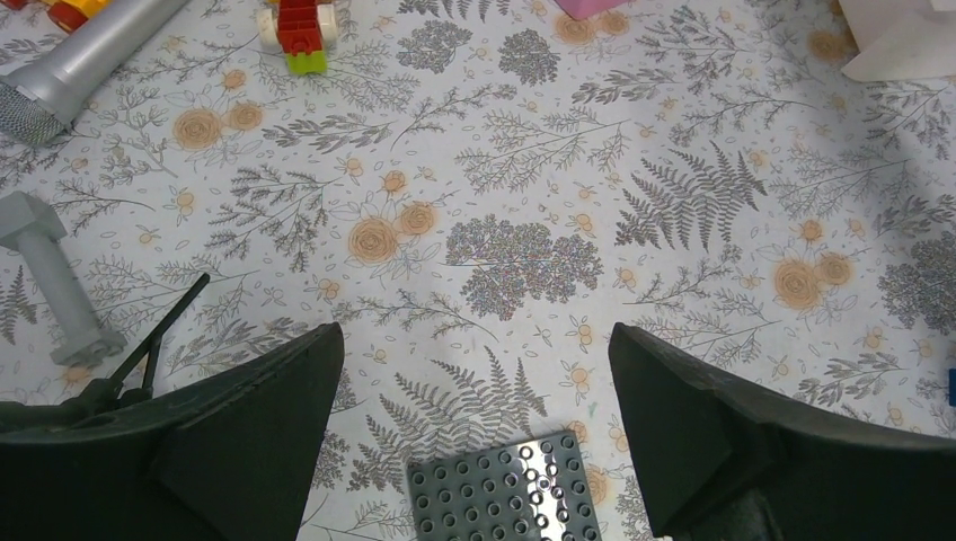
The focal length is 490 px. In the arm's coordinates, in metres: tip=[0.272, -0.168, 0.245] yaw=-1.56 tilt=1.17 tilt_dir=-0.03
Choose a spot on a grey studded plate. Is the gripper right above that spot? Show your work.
Grey studded plate: pixel (506, 493)
Where the gripper would land: (447, 388)
Error right in the image ~ 0.043 m
Error up in the image ~ -0.074 m
Image right, in the arm's axes = (cos(yaw), sin(yaw)) = (cos(-1.56), sin(-1.56)) = (0.011, -1.000)
Image up, in the arm's axes = (-sin(yaw), cos(yaw)) = (1.000, 0.011)
Move = error right * image right + error up * image up = 0.043 * (0.011, -1.000) + (-0.074) * (1.000, 0.011) = (-0.074, -0.044) m
New position = tip + move = (0.272, -0.168) + (-0.074, -0.044) = (0.198, -0.212) m
Distance to move = sqrt((-0.074)**2 + (-0.044)**2) = 0.086 m
Lined up (within 0.02 m)? 0.086 >= 0.02, so no
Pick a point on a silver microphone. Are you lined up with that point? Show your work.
Silver microphone: pixel (47, 89)
Where the gripper would land: (447, 388)
Error right in the image ~ -0.314 m
Error up in the image ~ 0.217 m
Image right, in the arm's axes = (cos(yaw), sin(yaw)) = (cos(-1.56), sin(-1.56)) = (0.011, -1.000)
Image up, in the arm's axes = (-sin(yaw), cos(yaw)) = (1.000, 0.011)
Move = error right * image right + error up * image up = -0.314 * (0.011, -1.000) + 0.217 * (1.000, 0.011) = (0.214, 0.316) m
New position = tip + move = (0.272, -0.168) + (0.214, 0.316) = (0.486, 0.148) m
Distance to move = sqrt(0.214**2 + 0.316**2) = 0.382 m
Lined up (within 0.02 m)? 0.382 >= 0.02, so no
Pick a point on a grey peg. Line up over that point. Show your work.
Grey peg: pixel (31, 225)
Where the gripper would land: (447, 388)
Error right in the image ~ -0.307 m
Error up in the image ~ 0.109 m
Image right, in the arm's axes = (cos(yaw), sin(yaw)) = (cos(-1.56), sin(-1.56)) = (0.011, -1.000)
Image up, in the arm's axes = (-sin(yaw), cos(yaw)) = (1.000, 0.011)
Move = error right * image right + error up * image up = -0.307 * (0.011, -1.000) + 0.109 * (1.000, 0.011) = (0.106, 0.308) m
New position = tip + move = (0.272, -0.168) + (0.106, 0.308) = (0.378, 0.140) m
Distance to move = sqrt(0.106**2 + 0.308**2) = 0.326 m
Lined up before moving (within 0.02 m)? 0.326 >= 0.02, so no
